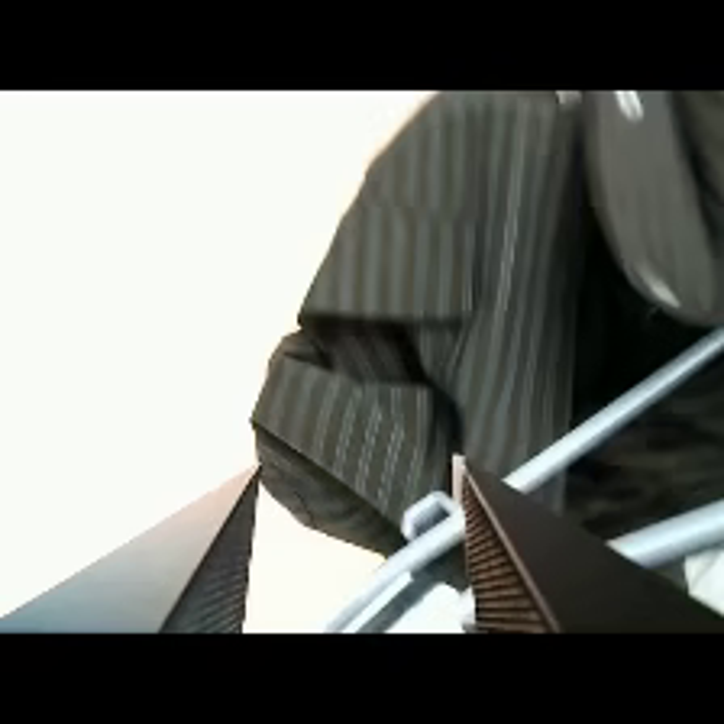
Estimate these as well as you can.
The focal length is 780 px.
Input: Looking at this photo, what's the depth of the spot at pixel column 24, row 496, in cm? Format: JSON
Output: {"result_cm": 37.2}
Input: Camera distance of the spot at pixel column 244, row 395, in cm? Format: JSON
Output: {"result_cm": 40.7}
Input: Find the depth of the spot at pixel column 95, row 147. Use cm. Format: JSON
Output: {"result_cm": 37.8}
Input: i need the depth for the spot at pixel column 337, row 163
Use cm. Format: JSON
Output: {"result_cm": 42.4}
